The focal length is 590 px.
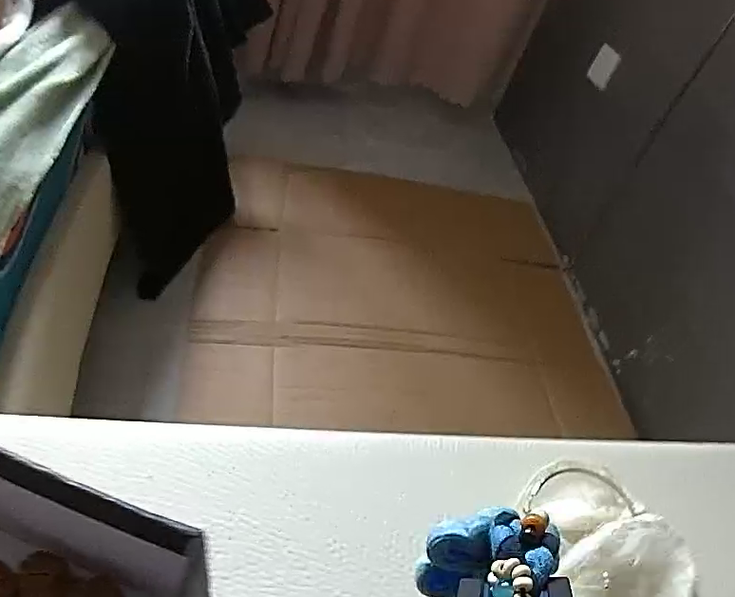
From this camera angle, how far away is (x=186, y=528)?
11.1 cm

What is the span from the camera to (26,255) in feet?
1.465

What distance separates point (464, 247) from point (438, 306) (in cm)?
19.1

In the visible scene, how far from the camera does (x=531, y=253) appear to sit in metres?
1.138

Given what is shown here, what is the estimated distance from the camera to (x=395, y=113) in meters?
1.468

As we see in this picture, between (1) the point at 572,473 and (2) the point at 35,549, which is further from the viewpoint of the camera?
(1) the point at 572,473

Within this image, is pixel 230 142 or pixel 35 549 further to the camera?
pixel 230 142

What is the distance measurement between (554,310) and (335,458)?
89.1 cm

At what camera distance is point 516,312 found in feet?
3.247

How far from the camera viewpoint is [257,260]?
3.126 feet

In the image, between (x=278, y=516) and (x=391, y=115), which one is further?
(x=391, y=115)

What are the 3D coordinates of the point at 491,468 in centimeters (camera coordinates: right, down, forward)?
(4.6, 6.3, 20.8)

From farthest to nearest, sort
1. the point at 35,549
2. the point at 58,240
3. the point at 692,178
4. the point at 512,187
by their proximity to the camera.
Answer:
the point at 512,187
the point at 692,178
the point at 58,240
the point at 35,549

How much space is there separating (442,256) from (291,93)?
0.678m

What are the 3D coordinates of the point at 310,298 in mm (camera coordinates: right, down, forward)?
(-88, -2, 910)

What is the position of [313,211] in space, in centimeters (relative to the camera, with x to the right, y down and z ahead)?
(-10.3, -16.3, 108.0)

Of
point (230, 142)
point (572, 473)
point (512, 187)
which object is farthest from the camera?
point (512, 187)

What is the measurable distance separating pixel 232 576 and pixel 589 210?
1059 millimetres

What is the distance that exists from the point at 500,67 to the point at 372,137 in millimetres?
418

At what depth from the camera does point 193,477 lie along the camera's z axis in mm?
182

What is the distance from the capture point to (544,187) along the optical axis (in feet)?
4.136

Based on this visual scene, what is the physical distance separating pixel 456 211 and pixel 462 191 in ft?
0.300

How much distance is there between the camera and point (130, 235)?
0.778 metres
